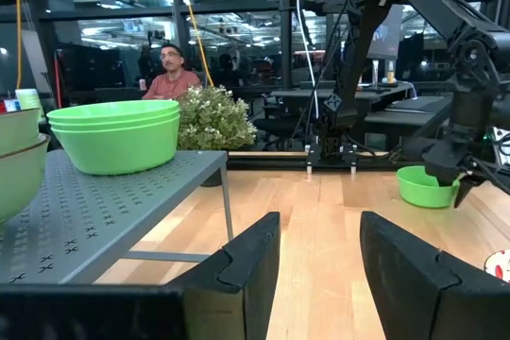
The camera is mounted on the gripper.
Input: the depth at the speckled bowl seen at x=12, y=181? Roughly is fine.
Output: 16 centimeters
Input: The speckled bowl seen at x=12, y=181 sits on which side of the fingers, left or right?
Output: Left
